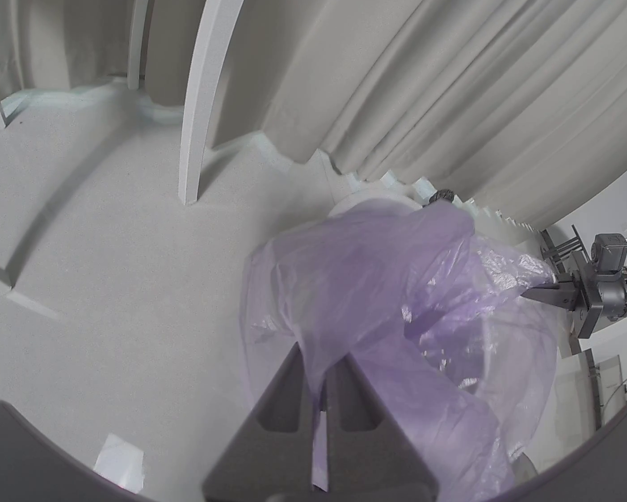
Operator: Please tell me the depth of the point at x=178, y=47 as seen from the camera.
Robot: 292mm
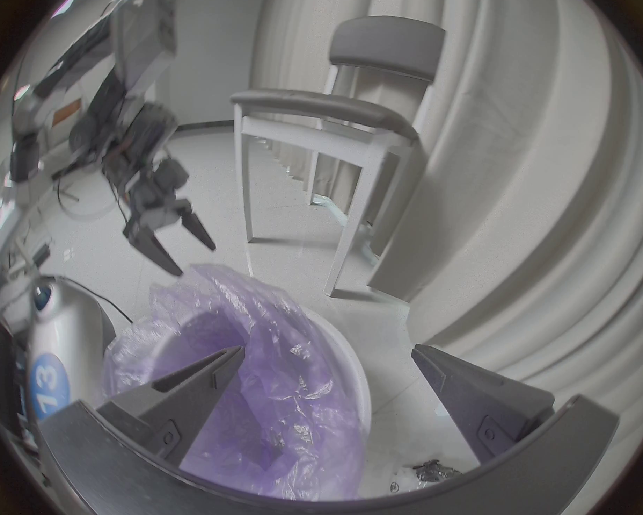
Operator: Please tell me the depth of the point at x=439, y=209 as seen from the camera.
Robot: 324mm
